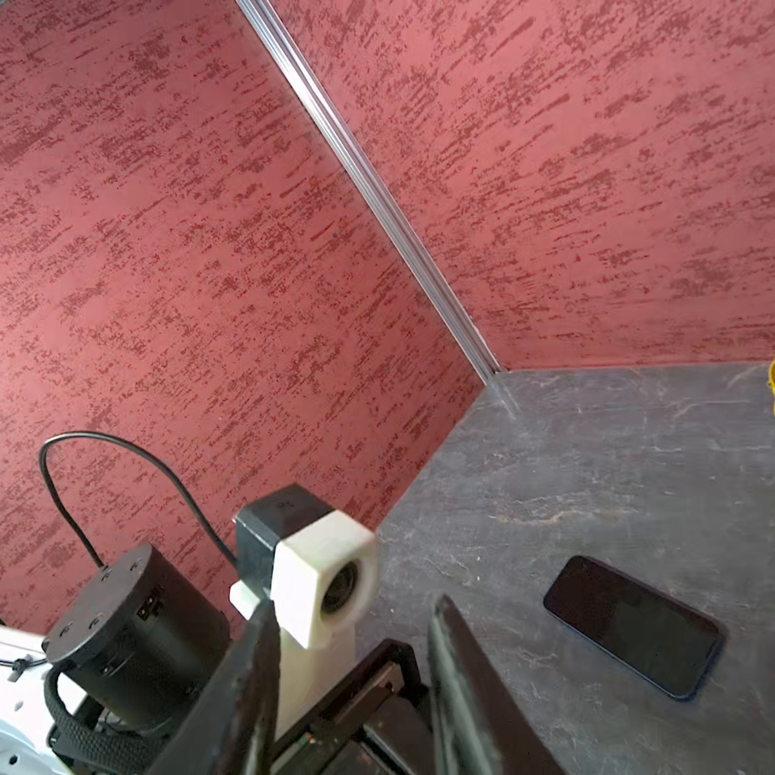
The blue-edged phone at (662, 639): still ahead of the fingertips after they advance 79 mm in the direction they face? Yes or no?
yes
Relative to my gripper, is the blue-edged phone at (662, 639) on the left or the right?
right
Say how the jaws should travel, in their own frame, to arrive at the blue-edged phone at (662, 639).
280 mm right, 278 mm down, 190 mm forward
